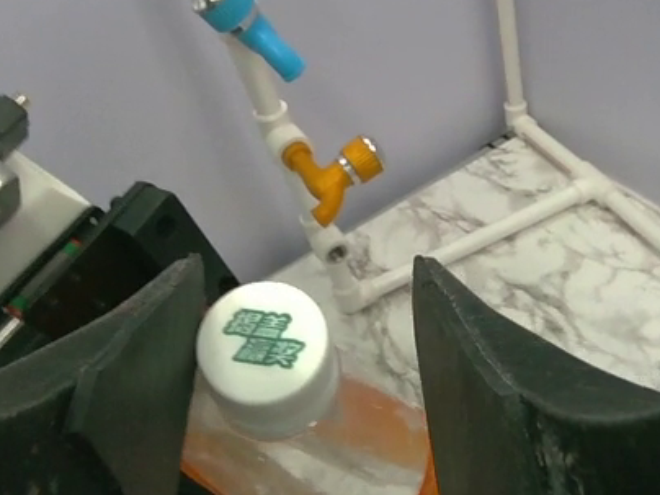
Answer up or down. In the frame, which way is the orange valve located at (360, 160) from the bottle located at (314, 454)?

up

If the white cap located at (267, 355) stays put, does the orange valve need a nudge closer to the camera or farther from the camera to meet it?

closer

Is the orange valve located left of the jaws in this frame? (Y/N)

N

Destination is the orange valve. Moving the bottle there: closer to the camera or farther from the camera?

farther

